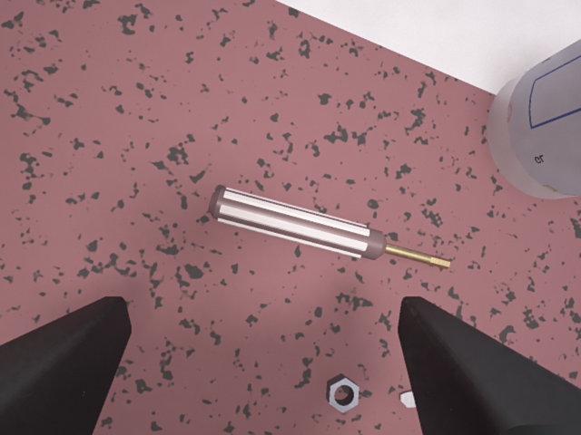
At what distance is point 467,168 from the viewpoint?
19.4 cm

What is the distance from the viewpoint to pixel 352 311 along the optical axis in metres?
0.181

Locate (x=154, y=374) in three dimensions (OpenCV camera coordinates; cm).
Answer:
(-5.7, 6.7, 16.7)

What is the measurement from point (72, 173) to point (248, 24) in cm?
10.3

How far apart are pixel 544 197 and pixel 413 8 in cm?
11.4

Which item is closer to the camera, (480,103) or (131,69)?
(131,69)

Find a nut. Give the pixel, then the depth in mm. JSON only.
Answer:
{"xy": [350, 397], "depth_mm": 175}

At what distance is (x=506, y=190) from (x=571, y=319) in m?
0.072

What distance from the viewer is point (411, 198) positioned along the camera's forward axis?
0.189 metres

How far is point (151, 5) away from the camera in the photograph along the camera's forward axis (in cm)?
17.7

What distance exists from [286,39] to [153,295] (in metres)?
0.131

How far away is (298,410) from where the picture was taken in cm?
17.5

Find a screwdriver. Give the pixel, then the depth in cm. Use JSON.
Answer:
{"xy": [309, 227], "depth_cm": 16.7}

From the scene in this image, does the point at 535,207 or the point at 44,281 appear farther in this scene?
the point at 535,207

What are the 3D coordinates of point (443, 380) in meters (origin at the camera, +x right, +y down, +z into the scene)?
(0.034, 0.036, 0.088)

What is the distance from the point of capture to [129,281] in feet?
0.551

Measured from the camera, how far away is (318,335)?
17.8 centimetres

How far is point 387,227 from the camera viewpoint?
0.186 metres
